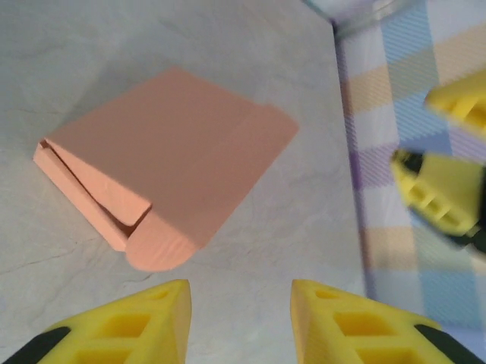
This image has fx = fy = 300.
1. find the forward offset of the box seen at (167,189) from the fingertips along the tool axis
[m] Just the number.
0.100
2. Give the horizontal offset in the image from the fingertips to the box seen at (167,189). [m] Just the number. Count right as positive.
-0.046
